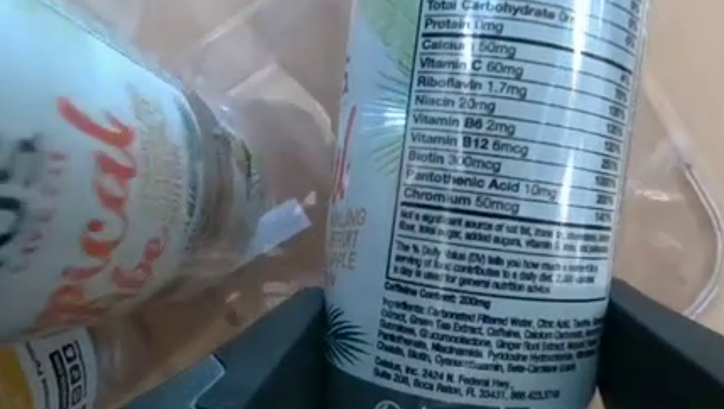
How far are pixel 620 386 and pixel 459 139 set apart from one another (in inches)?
1.82

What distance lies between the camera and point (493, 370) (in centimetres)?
7.9

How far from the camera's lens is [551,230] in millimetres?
81

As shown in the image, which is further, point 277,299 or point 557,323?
point 277,299

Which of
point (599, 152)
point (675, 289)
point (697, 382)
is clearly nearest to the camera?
point (697, 382)

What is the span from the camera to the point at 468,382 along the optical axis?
0.079 meters

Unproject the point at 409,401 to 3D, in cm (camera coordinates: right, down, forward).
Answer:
(0.7, 2.9, 8.1)

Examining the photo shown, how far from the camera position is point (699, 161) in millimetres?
154

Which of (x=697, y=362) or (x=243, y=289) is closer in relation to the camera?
(x=697, y=362)

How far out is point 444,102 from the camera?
82 mm

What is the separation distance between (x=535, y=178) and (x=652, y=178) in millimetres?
97

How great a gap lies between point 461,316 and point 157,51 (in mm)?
126

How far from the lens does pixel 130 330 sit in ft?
0.550

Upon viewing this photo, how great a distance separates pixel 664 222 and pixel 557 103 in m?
0.099

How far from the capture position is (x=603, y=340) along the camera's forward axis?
8.7 cm

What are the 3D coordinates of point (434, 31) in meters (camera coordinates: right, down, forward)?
(0.011, -0.026, 0.083)

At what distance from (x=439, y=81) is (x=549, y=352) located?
44mm

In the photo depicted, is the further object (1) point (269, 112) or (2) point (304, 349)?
(1) point (269, 112)

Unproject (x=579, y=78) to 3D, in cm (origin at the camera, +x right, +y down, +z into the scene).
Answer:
(3.4, -1.9, 8.2)

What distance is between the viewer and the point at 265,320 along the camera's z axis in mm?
88

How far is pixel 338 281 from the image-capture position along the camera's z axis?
0.092 metres

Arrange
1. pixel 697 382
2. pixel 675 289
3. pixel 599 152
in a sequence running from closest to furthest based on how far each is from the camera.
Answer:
pixel 697 382
pixel 599 152
pixel 675 289
